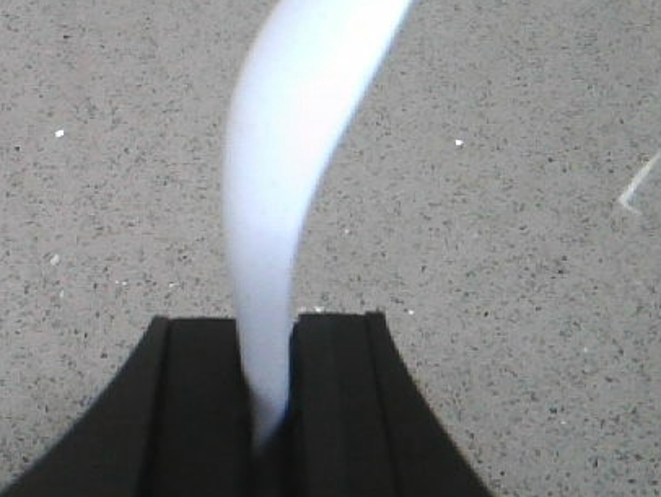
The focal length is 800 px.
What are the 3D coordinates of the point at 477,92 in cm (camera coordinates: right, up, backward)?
(8.4, 8.9, -45.8)

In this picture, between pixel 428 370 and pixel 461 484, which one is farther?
pixel 428 370

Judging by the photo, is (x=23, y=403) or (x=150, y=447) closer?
(x=150, y=447)

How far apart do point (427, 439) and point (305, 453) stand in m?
0.013

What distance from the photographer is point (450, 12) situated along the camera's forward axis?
1.593ft

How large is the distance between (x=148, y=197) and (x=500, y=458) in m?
0.205

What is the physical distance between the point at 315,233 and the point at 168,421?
31.3 centimetres

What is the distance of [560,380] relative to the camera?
386mm

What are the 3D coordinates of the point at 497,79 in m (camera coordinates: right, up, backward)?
(0.096, 0.098, -0.465)

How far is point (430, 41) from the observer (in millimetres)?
472

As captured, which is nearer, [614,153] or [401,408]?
[401,408]

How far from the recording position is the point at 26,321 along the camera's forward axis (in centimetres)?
36.7

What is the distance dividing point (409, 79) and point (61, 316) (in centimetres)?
23.1

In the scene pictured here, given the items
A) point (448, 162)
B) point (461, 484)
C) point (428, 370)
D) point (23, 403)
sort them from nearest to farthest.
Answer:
point (461, 484) → point (23, 403) → point (428, 370) → point (448, 162)

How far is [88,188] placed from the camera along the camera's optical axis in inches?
15.79

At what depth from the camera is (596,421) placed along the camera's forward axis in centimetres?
37.9

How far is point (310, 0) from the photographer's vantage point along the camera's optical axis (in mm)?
94

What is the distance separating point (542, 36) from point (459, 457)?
1.436 ft

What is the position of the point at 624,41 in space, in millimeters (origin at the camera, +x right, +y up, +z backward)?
(175, 124, -488)

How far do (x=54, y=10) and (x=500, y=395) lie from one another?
323 millimetres

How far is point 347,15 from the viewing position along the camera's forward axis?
0.091 meters

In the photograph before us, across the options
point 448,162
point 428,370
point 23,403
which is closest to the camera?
point 23,403

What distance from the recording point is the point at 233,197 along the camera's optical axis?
9.4 centimetres
